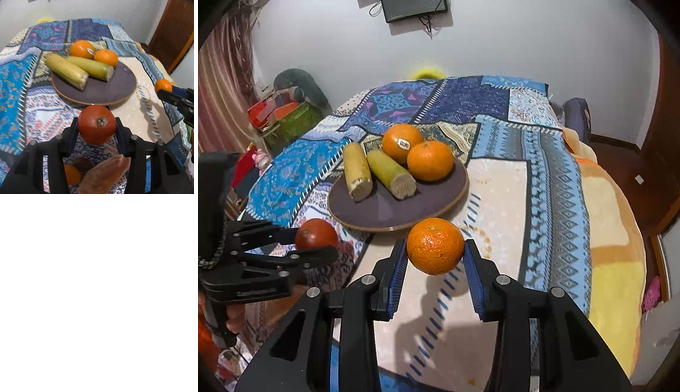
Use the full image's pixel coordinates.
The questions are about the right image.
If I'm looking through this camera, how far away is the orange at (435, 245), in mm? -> Somewhere near 107 millimeters.
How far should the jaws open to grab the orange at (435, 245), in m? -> 0.036 meters or so.
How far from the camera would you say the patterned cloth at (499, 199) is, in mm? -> 216 millimeters or so.
